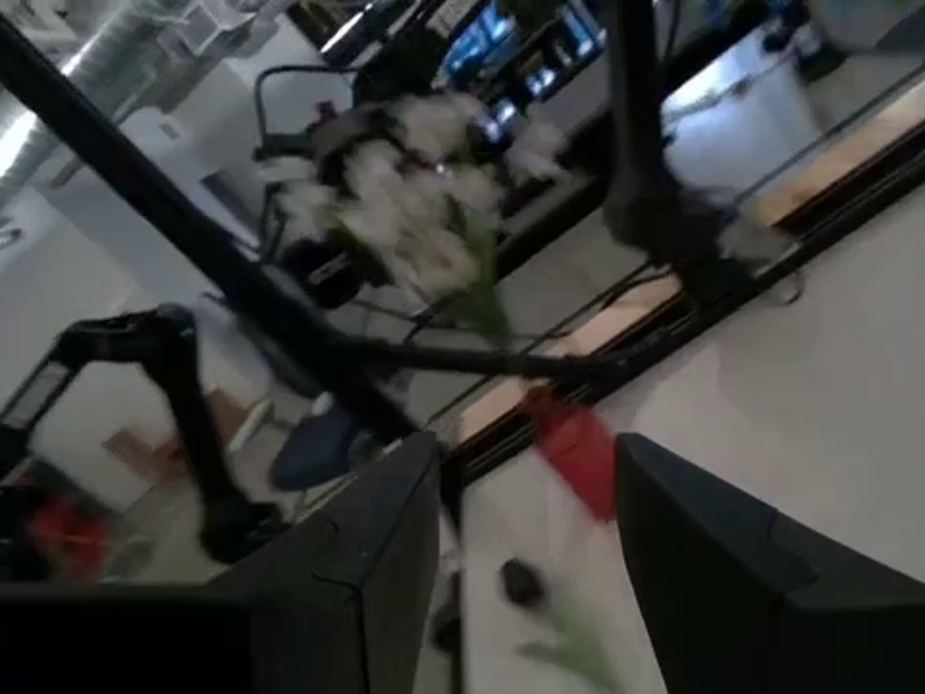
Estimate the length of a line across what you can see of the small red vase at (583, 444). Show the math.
True span ≈ 5.6 cm
Opposite edges: (554, 469), (605, 426)
Span in the image = sqrt((605 - 554)^2 + (469 - 426)^2) = 67 px
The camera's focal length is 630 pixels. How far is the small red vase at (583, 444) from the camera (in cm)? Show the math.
Distance from the camera = focal length * true span / span in the image = 630 * 5.6 / 67 = 52.7 cm
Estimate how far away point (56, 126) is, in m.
0.539
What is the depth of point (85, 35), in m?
4.156
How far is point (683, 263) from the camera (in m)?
0.622
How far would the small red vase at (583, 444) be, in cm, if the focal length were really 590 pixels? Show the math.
Distance from the camera = focal length * true span / span in the image = 590 * 5.6 / 67 = 49.3 cm
